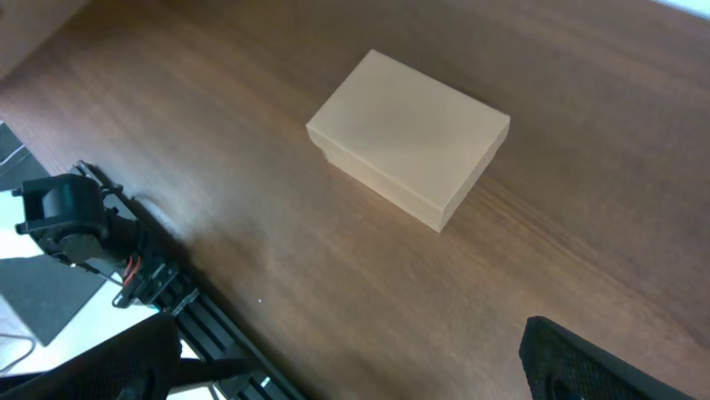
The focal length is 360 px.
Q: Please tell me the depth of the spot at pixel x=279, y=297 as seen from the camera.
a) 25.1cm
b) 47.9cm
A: b) 47.9cm
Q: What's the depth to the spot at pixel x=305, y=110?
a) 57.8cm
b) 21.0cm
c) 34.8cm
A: a) 57.8cm
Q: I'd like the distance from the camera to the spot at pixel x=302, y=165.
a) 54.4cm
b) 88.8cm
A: a) 54.4cm
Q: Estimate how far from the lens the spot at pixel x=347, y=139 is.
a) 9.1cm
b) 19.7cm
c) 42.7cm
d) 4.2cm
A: c) 42.7cm
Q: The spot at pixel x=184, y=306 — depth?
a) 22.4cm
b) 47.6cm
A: b) 47.6cm
